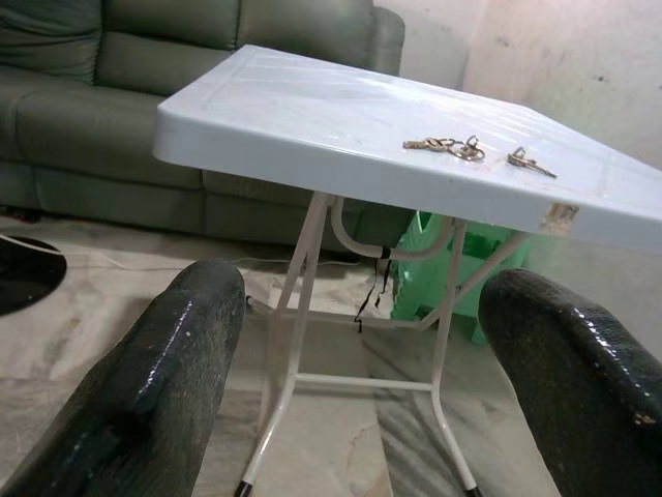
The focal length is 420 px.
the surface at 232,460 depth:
88.4 centimeters.
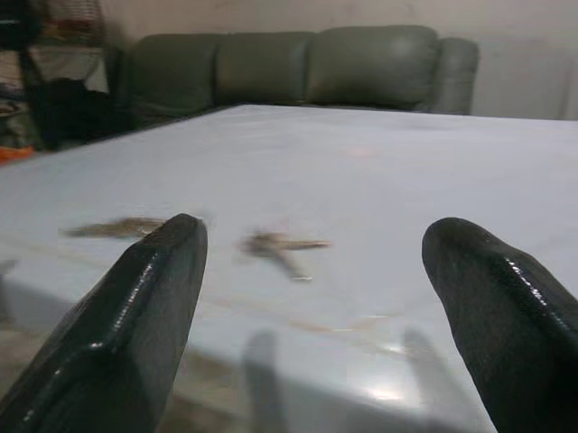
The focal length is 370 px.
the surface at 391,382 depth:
15.9 centimeters.
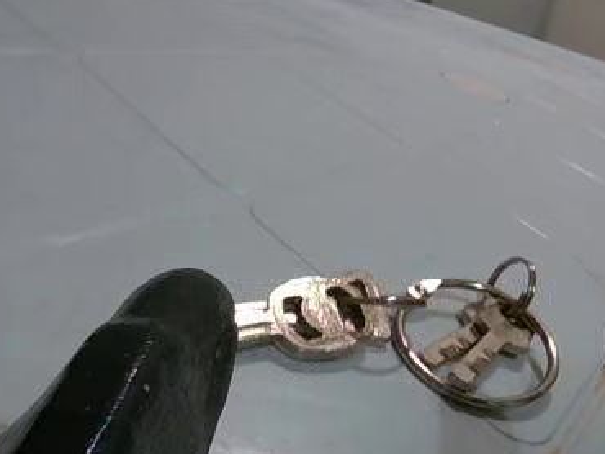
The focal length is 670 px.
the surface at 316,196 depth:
21.8 centimeters.
